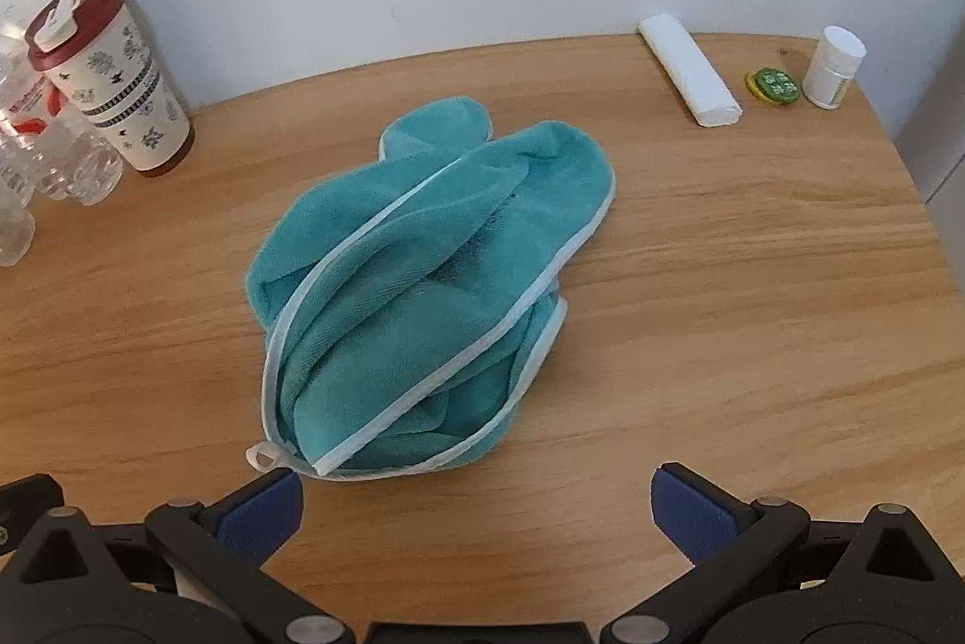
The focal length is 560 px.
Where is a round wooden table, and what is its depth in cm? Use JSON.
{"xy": [743, 291], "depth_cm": 32.9}
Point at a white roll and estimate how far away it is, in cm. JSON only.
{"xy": [689, 72], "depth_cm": 37.7}
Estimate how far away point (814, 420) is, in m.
0.30
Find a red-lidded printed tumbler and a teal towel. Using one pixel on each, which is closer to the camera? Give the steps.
Red-lidded printed tumbler: pixel (114, 82), depth ~ 30.8 cm
Teal towel: pixel (427, 291), depth ~ 27.8 cm
Compare the depths: 27.8 < 30.8
Closer to the camera: teal towel
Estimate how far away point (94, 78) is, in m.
0.29
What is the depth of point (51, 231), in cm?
40.9
